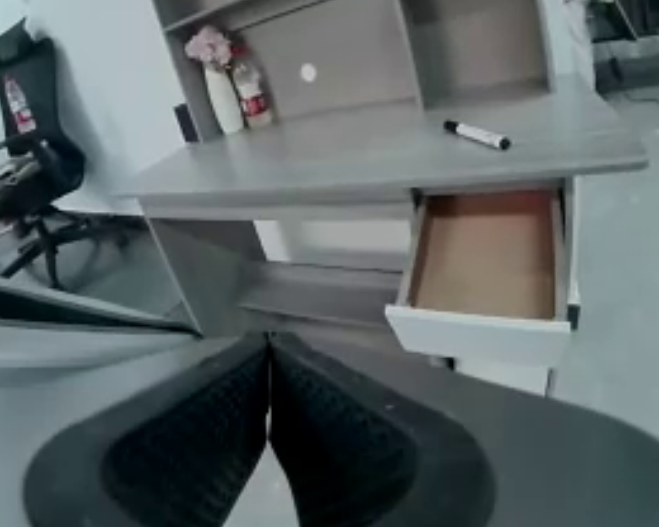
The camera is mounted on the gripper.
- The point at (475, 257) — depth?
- The point at (475, 257) is at a depth of 21.2 inches.
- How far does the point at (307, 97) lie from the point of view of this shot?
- The point at (307, 97) is at a depth of 36.8 inches.
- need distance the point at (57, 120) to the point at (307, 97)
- The distance separating the point at (57, 120) and the point at (307, 97) is roughly 46.9 inches.
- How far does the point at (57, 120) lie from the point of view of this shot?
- From the lens, the point at (57, 120) is about 51.3 inches away.
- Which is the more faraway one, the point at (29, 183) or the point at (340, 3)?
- Comparing how far the point at (29, 183) and the point at (340, 3) are from the camera, the farther is the point at (29, 183).
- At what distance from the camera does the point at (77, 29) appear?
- The depth of the point at (77, 29) is 43.7 inches.
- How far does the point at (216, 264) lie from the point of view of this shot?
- The scene depth at the point at (216, 264) is 41.3 inches.
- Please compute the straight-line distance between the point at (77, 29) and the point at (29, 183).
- The vector from the point at (77, 29) to the point at (29, 183) has a length of 26.2 inches.
